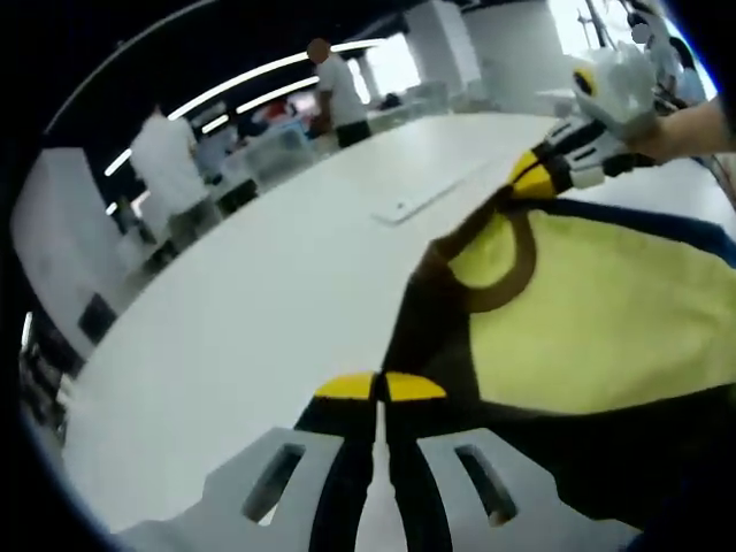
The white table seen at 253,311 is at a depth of 23.2 cm.
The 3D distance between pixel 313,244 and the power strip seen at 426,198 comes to 15.4 cm.
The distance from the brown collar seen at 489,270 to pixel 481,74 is 476.4 cm.
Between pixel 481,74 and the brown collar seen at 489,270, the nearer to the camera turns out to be the brown collar seen at 489,270.
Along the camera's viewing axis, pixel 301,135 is 132.6 cm out.
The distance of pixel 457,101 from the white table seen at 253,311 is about 357.8 cm.
